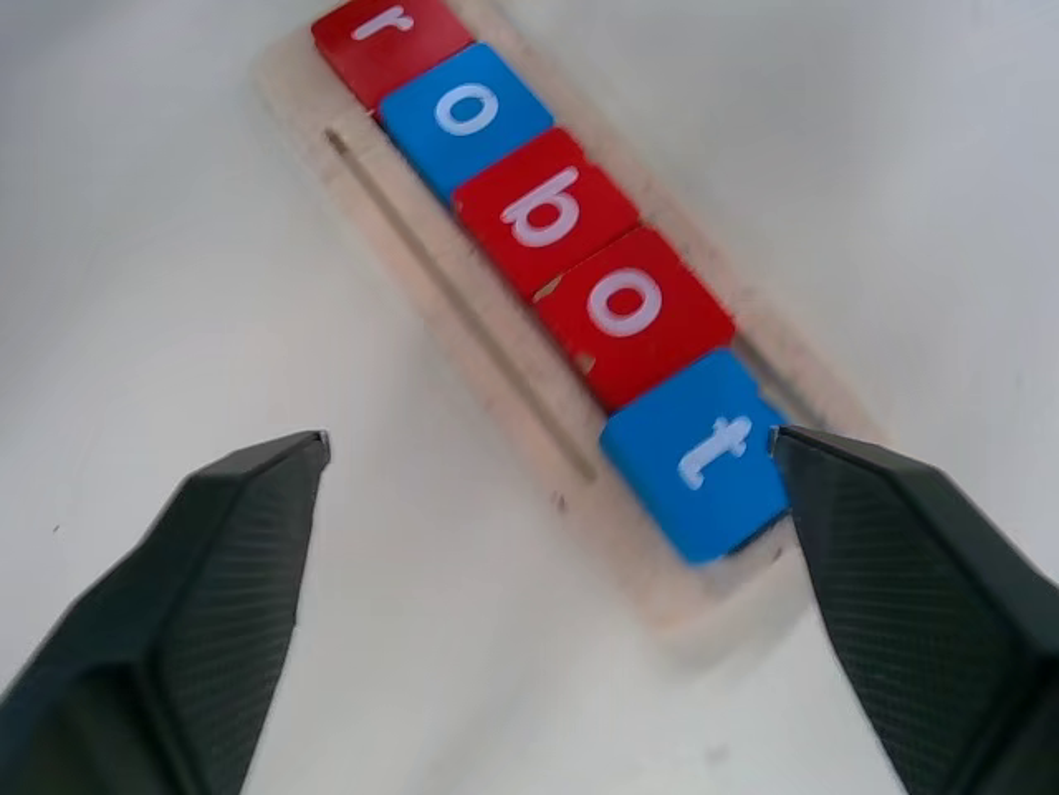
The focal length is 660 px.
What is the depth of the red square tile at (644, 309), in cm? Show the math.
Physical span ≈ 3.3 cm
Edge pixels: (572, 361), (694, 275)
Span in pixels = √((694 - 572)² + (361 - 275)²) = 149 px
Distance = focal length × physical span / span in pixels = 660 × 3.3 / 149 = 14.6 cm
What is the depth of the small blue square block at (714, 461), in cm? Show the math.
Physical span ≈ 3.4 cm
Edge pixels: (659, 387), (762, 527)
Span in pixels = √((762 - 659)² + (527 - 387)²) = 174 px
Distance = focal length × physical span / span in pixels = 660 × 3.4 / 174 = 12.9 cm
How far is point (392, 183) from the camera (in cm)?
16.7
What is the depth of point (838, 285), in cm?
15.2
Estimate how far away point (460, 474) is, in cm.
15.2
